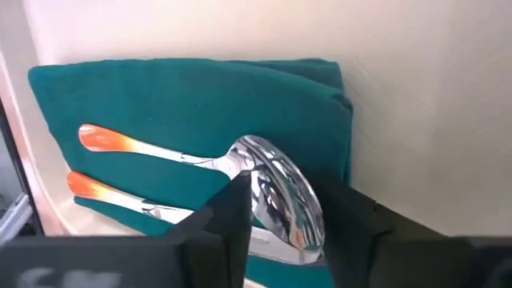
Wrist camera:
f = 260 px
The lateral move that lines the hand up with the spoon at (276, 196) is 0.003 m left.
